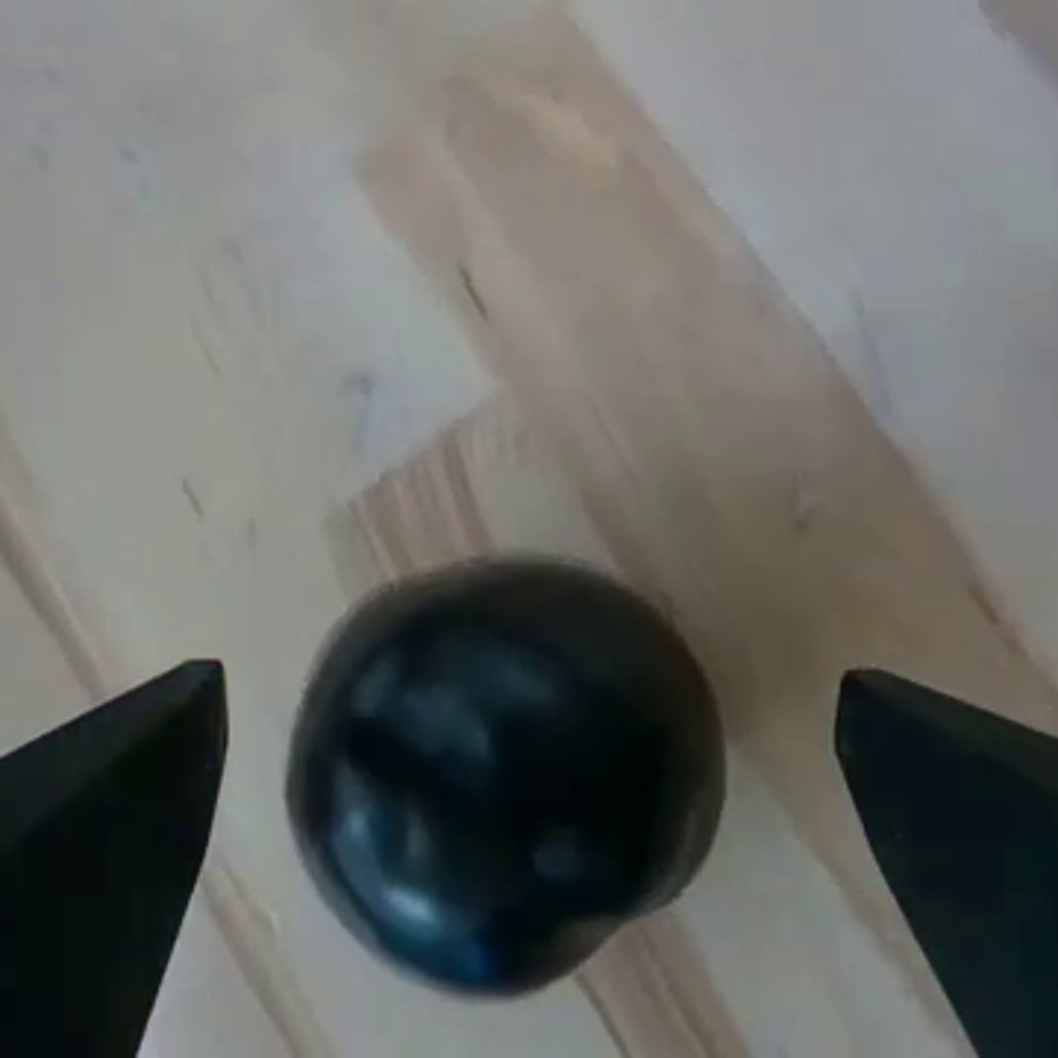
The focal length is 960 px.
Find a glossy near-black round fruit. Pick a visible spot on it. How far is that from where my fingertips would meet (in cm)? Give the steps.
Where the fingertips would meet: pixel (537, 704), depth ≈ 11.0 cm
Glossy near-black round fruit: pixel (504, 783), depth ≈ 11.0 cm
Ahead = object depth − fingertip depth = 11.0 − 11.0 = 0.0 cm
Right of the fingertips ≈ -0.4 cm
Down from the fingertips ≈ 0.9 cm
Distance = √(ahead² + right² + down²) = √(0.0² + (-0.4)² + 0.9²) = 1.0 cm
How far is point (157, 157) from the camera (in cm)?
17.6
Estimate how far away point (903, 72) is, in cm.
13.5
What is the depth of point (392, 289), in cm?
16.1
